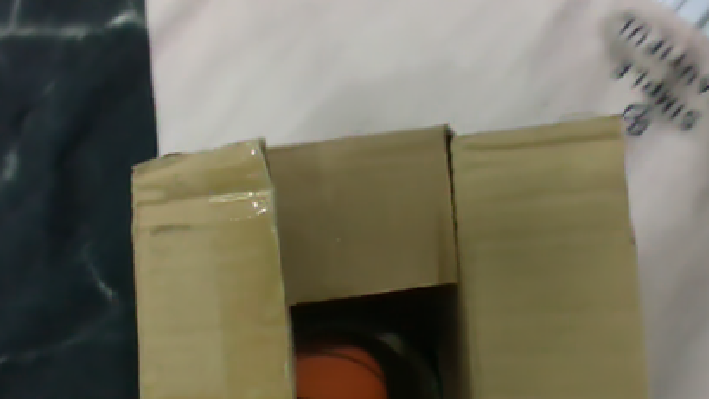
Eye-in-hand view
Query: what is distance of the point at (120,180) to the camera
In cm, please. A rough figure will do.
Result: 41 cm
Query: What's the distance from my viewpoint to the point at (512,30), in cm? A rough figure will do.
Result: 43 cm
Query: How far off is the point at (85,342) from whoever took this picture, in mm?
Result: 401 mm
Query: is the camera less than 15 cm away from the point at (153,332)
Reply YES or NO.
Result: NO
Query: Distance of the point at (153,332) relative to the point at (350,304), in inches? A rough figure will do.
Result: 4 in
